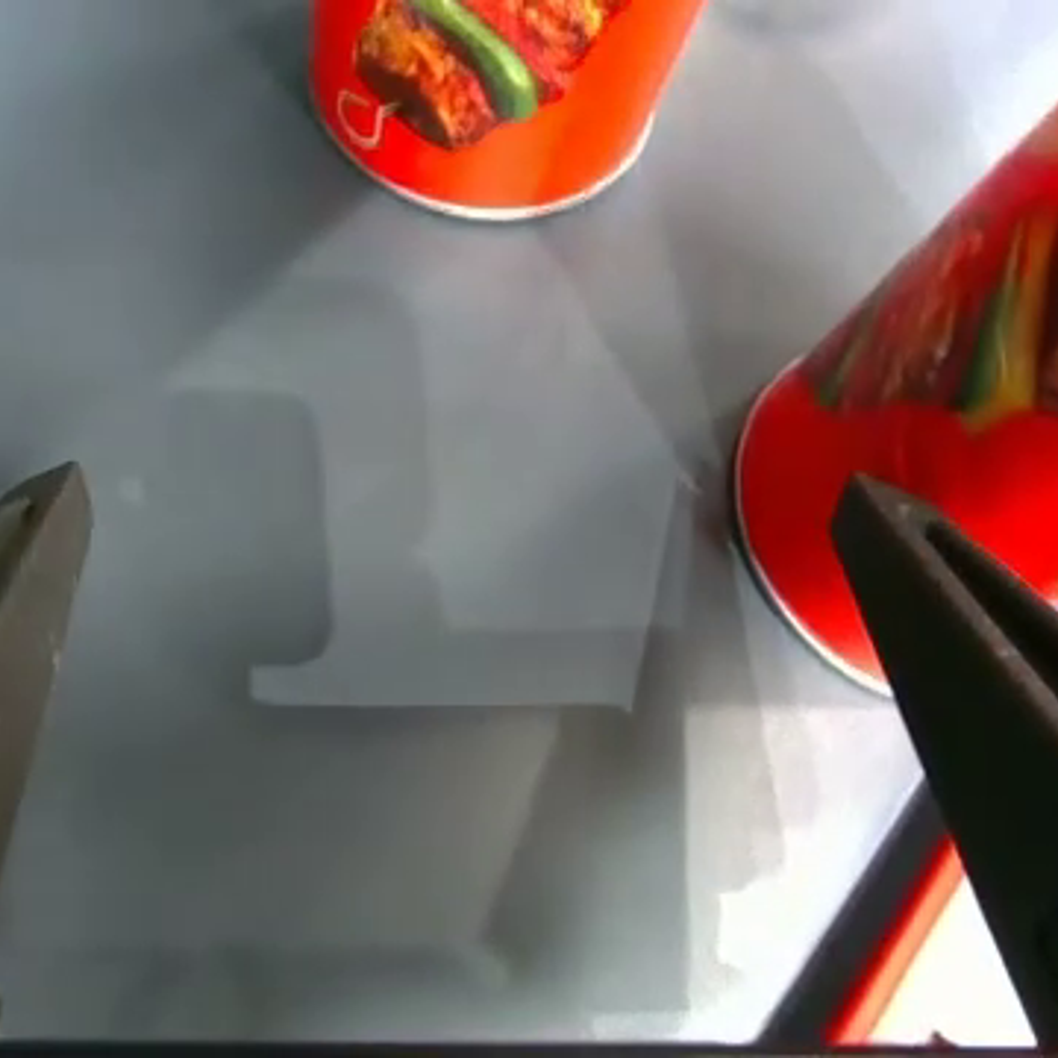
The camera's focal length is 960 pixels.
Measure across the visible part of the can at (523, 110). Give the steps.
Actual size ≈ 6.0 cm
Endpoints: (318, 110), (653, 110)
Size in the image = 653 - 318 = 335 px
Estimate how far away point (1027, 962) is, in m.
0.090
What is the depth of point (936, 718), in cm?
10.4
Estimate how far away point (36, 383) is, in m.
0.161
